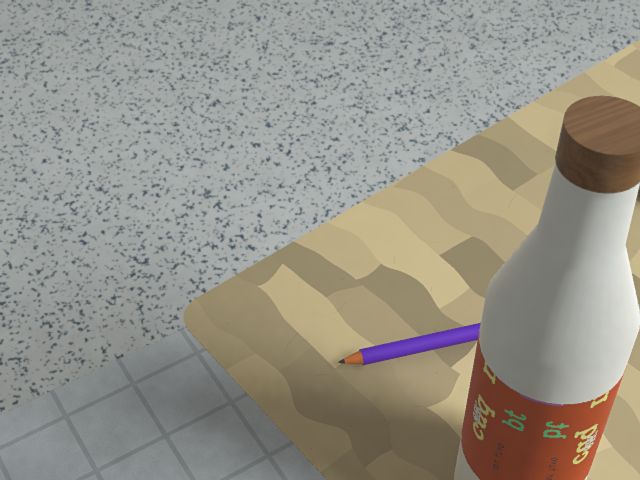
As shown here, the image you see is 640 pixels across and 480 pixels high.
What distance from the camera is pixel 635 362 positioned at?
560 mm

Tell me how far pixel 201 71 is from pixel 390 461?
62.54 inches

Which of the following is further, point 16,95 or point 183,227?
point 16,95

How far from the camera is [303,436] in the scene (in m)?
0.53

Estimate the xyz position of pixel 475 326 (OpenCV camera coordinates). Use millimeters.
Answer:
(85, 47, 566)

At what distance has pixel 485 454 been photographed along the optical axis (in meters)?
0.45

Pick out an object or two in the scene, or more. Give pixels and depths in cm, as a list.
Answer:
- bottle (560, 312): 37.7 cm

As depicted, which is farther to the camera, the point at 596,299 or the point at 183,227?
the point at 183,227

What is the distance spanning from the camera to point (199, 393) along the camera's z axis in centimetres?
54.7

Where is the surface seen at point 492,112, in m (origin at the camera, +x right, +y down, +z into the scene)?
(0.322, -0.238, 1.934)

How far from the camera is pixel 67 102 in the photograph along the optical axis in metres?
1.96

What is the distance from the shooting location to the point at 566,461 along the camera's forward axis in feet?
1.43

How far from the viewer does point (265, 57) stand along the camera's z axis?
6.732 ft

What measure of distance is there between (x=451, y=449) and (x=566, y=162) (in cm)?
22.3

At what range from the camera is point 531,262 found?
38.0cm

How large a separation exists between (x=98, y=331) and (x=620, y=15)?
1.27 meters

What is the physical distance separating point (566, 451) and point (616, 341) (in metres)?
0.07

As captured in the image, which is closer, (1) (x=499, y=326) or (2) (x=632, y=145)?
(2) (x=632, y=145)
